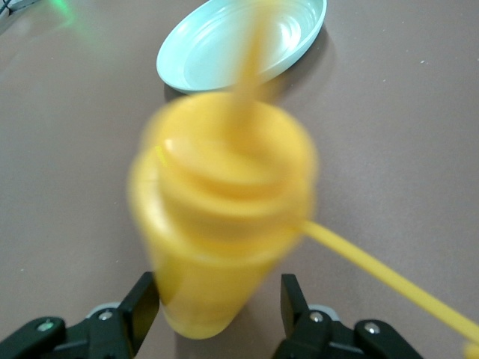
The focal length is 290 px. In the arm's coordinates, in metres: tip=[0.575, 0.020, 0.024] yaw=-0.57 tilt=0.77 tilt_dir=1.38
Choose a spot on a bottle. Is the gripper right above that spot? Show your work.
Bottle: pixel (225, 210)
Spot straight below the gripper: (222, 286)
Error right in the picture: about 0.021 m
Error up in the picture: about 0.022 m
Picture right, in the arm's axes = (cos(yaw), sin(yaw)) = (cos(-0.57), sin(-0.57)) = (0.842, -0.540)
Picture up, in the arm's axes = (-sin(yaw), cos(yaw)) = (0.540, 0.842)
Move = error right * picture right + error up * picture up = 0.021 * (0.842, -0.540) + 0.022 * (0.540, 0.842) = (0.030, 0.007) m
Target = tip + move = (0.575, 0.020) + (0.030, 0.007) = (0.605, 0.027) m
Length of the move = sqrt(0.030^2 + 0.007^2) = 0.031 m
Lined up (within 0.02 m)? 0.031 >= 0.02, so no
